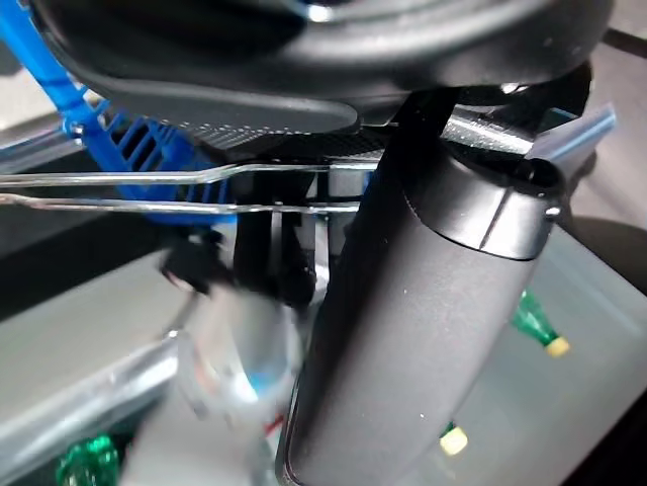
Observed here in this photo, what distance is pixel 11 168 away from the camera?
1.679 feet

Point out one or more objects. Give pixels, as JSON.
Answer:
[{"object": "wire handle", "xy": [152, 180]}]

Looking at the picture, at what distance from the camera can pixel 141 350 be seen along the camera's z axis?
370 millimetres

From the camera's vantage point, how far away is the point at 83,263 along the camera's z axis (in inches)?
24.12

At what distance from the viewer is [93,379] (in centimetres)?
35.7

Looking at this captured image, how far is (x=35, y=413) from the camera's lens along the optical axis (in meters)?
0.337

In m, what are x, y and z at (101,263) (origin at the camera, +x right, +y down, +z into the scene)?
(-0.437, 0.045, 0.615)

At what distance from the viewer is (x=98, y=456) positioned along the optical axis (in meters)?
0.367

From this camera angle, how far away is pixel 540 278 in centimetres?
70.4

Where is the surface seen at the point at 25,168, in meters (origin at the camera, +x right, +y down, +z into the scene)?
(-0.490, -0.114, 0.515)

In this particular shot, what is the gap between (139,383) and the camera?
35.9cm
